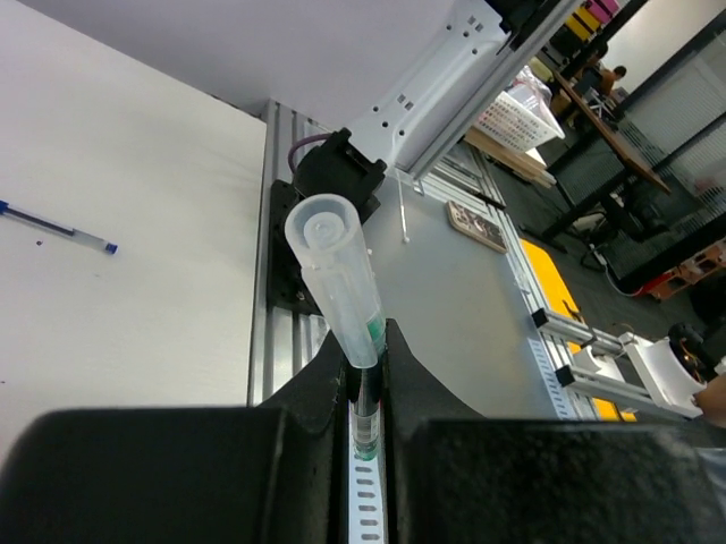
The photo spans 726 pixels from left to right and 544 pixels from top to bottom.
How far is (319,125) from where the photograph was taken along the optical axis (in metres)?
0.76

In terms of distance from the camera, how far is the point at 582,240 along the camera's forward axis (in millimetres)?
4241

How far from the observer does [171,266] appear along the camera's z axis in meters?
0.42

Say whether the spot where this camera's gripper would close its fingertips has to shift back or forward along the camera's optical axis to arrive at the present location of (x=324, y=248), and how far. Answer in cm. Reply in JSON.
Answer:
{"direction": "back", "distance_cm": 6.6}

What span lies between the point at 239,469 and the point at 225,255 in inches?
17.92

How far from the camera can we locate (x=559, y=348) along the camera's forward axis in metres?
0.78

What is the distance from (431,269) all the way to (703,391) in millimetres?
660

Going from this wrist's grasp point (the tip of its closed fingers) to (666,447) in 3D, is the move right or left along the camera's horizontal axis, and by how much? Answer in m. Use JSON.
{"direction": "right", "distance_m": 0.024}

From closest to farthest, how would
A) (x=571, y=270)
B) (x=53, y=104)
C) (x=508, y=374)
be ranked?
(x=53, y=104) → (x=508, y=374) → (x=571, y=270)

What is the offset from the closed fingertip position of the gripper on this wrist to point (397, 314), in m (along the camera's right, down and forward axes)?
(0.038, 0.034, 0.428)

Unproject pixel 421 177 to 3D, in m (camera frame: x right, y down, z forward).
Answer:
(0.099, -0.185, 0.851)

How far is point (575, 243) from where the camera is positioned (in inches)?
161.06

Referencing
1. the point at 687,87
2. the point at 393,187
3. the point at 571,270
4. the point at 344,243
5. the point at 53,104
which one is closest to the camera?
the point at 344,243

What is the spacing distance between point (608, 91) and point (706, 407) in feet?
13.75

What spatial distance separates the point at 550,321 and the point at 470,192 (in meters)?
0.35

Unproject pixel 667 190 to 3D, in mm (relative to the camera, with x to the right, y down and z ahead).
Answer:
(2173, -605, 3208)

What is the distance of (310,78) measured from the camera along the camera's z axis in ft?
2.30

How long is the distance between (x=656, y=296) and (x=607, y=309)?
1301 mm

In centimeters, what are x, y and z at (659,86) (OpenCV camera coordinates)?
(277.8, -179.4, 420.8)

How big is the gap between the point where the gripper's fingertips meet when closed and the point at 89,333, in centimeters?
29.1

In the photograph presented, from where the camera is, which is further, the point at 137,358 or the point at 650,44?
the point at 650,44

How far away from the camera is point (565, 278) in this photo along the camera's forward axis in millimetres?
3376

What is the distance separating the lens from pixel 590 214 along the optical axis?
4.13m

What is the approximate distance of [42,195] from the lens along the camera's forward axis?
1.273ft

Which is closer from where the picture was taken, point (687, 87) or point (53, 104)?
point (53, 104)

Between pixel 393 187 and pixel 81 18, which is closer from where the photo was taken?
pixel 81 18

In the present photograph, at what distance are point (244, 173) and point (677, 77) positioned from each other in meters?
4.96
